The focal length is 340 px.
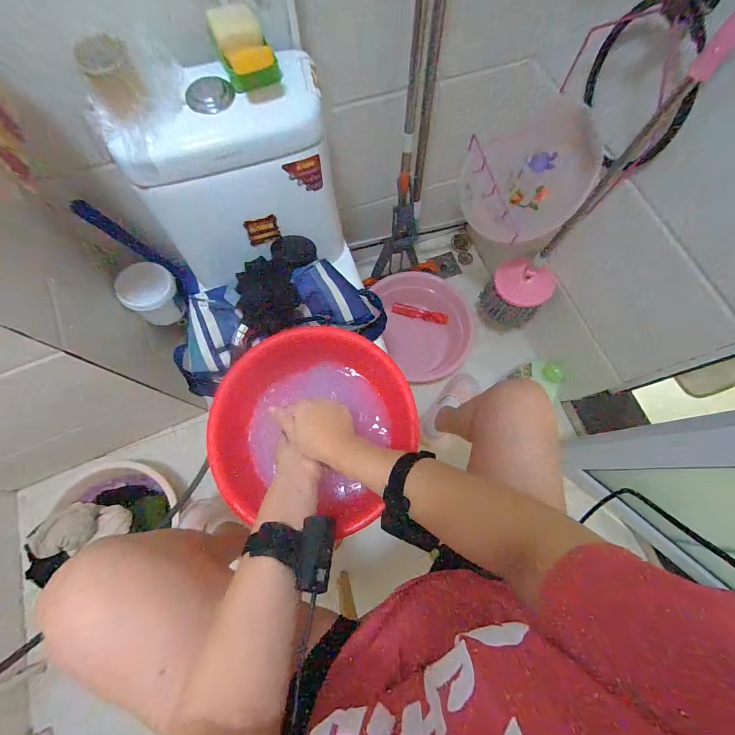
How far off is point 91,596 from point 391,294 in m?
1.016

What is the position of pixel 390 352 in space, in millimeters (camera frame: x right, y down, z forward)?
(83, -53, 1220)

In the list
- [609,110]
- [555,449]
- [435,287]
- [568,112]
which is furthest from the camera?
[435,287]

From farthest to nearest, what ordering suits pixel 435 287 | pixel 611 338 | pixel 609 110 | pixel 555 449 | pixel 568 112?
pixel 435 287 → pixel 611 338 → pixel 568 112 → pixel 609 110 → pixel 555 449

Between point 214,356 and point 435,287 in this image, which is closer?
point 214,356

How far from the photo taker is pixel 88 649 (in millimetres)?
316

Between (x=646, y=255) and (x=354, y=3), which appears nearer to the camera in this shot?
(x=354, y=3)

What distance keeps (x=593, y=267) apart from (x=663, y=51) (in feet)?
1.341

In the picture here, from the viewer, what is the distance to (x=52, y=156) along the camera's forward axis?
56.4cm

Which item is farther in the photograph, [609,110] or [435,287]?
[435,287]

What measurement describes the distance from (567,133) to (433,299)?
519 mm

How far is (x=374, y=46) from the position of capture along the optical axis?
2.147 feet

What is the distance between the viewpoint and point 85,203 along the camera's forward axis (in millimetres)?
642

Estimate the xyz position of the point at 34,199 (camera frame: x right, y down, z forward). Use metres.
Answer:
(-0.546, -0.274, 0.553)

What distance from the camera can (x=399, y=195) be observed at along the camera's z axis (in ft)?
2.867

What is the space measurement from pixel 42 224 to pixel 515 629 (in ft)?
2.816

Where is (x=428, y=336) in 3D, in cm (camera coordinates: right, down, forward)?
(21.1, -10.5, 116.3)

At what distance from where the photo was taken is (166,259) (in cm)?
79.6

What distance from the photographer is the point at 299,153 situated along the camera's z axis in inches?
21.57

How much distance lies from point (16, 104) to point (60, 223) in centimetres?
16.9

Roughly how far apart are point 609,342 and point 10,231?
124.2 centimetres

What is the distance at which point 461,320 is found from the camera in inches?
42.83

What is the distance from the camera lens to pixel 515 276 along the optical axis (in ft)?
3.132
